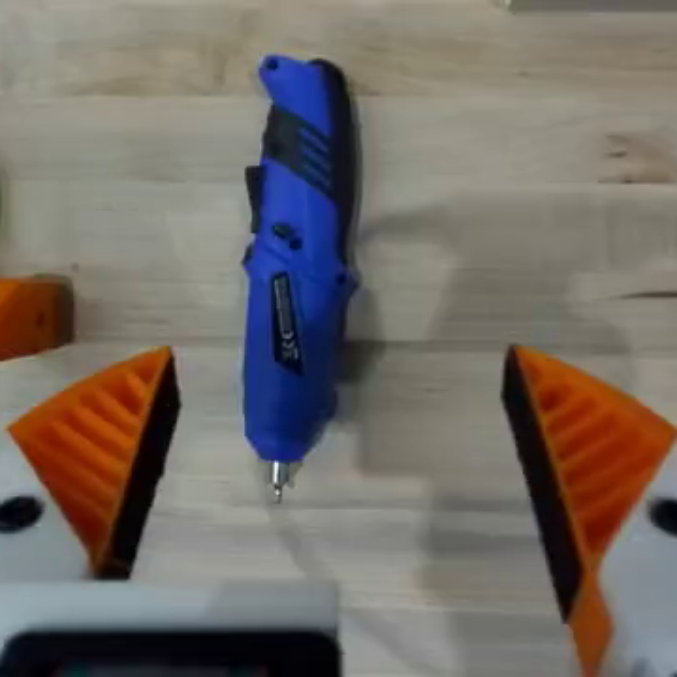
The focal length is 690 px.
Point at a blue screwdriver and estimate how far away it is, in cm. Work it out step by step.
Pixel: (305, 179)
Edge pixels: (296, 467), (304, 63)
Span in the image = √((304 - 296)² + (467 - 63)²) = 404 px
True span ≈ 20.1 cm
Depth = focal length × true span / span in the image = 690 × 20.1 / 404 = 34.3 cm
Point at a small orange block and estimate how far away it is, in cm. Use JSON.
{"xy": [8, 320], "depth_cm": 32.9}
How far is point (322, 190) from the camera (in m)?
0.337
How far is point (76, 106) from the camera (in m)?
0.378
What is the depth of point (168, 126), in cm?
37.6
